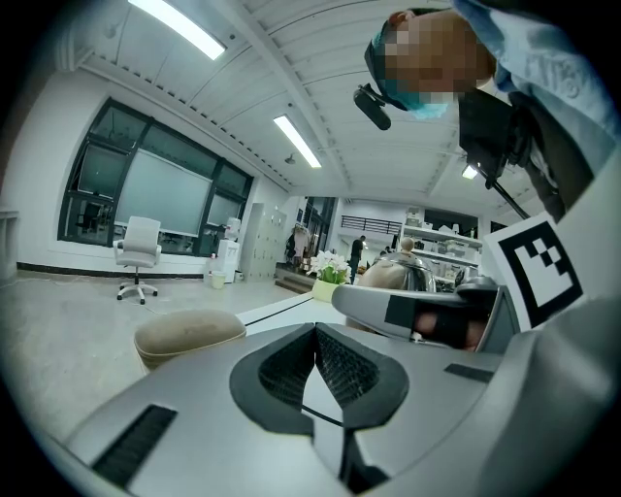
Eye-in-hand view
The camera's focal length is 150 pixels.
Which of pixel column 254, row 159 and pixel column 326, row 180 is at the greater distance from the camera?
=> pixel column 326, row 180
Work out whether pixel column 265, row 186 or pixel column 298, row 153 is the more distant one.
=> pixel column 265, row 186
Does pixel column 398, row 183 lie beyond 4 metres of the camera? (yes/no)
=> no
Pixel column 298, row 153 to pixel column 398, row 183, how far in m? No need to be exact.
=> 2.3 metres
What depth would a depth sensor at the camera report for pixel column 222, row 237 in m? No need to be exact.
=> 3.1 metres
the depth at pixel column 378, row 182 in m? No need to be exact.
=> 3.1 metres
